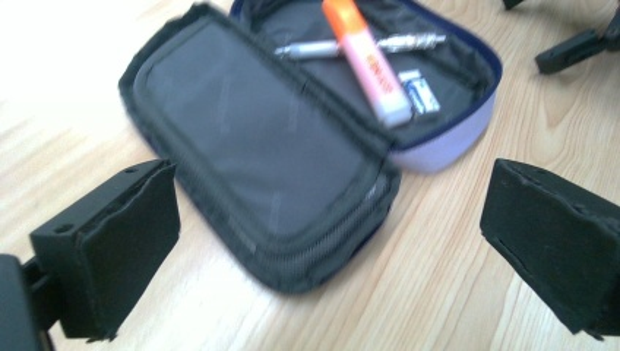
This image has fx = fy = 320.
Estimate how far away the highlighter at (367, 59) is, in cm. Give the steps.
True size ~ 2.5 cm
Endpoints: (351, 68), (381, 52)
Size in pixels = sqrt((381 - 351)**2 + (68 - 52)**2) = 34 px
Distance from the camera = focal length * true size / size in pixels = 320 * 2.5 / 34 = 23.5 cm
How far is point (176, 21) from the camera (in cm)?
24.5
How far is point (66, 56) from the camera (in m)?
0.28
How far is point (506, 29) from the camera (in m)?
0.31
